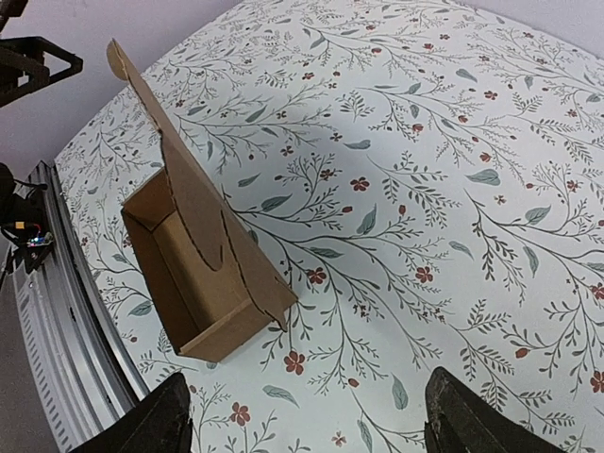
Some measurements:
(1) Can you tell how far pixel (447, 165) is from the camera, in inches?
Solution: 11.1 inches or so.
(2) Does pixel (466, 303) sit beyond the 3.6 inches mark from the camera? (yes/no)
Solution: yes
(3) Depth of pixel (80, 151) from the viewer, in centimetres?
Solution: Pixel (80, 151) sits about 49.5 centimetres away.
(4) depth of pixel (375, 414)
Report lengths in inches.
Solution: 7.9 inches, roughly.
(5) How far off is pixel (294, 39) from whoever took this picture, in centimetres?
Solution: It's roughly 46.6 centimetres from the lens.
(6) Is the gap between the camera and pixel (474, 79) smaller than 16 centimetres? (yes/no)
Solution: no
